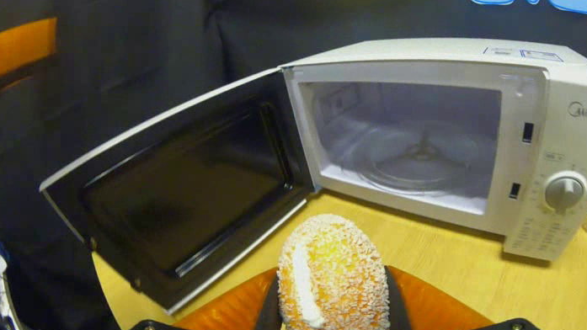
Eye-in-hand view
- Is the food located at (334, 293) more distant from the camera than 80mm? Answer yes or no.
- Yes
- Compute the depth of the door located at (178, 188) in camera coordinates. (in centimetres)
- 27.0cm
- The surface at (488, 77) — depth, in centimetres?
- 17.2cm
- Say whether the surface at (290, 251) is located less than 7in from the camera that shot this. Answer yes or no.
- Yes
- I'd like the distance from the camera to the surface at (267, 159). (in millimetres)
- 352mm
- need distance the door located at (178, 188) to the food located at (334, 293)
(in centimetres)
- 21.8cm
